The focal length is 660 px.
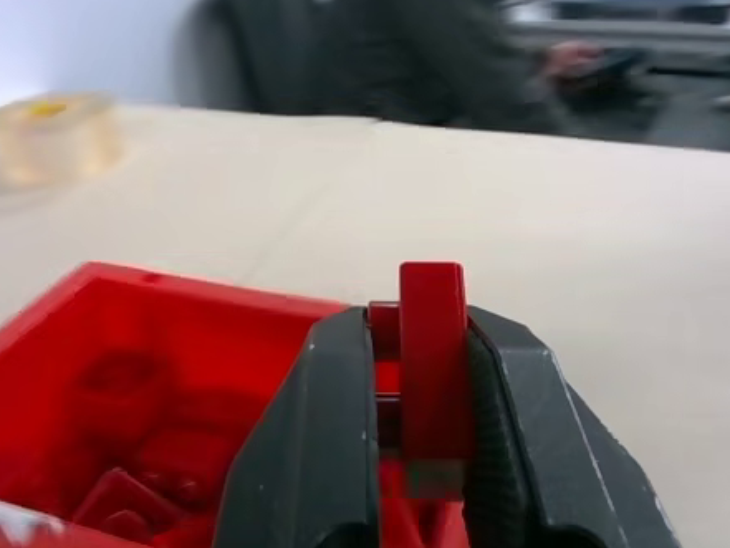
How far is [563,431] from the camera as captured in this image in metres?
0.066

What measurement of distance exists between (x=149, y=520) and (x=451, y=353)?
0.619 feet

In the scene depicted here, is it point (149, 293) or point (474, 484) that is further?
point (149, 293)

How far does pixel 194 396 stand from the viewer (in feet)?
0.898

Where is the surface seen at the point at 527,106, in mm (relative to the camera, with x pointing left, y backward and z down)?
(-221, -897, -229)

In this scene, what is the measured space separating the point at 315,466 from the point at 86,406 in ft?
0.750

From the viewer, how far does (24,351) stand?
24.1 cm

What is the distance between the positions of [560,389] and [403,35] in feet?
3.012

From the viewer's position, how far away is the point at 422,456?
0.257ft

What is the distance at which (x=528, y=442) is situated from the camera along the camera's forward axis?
64 mm

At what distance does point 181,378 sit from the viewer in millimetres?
274

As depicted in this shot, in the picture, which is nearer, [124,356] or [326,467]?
[326,467]

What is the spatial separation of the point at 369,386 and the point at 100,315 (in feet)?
0.748

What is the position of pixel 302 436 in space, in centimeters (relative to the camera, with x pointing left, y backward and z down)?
(0.6, -6.5, 1.6)

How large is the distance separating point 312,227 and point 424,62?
51.7 cm

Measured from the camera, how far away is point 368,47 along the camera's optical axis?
3.145 feet

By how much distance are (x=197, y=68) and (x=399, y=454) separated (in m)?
0.921

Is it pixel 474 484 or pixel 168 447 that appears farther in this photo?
pixel 168 447

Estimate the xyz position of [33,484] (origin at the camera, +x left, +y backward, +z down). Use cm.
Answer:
(12.6, -24.2, 8.0)

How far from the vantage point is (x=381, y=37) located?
944 mm

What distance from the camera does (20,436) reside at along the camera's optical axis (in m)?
0.239
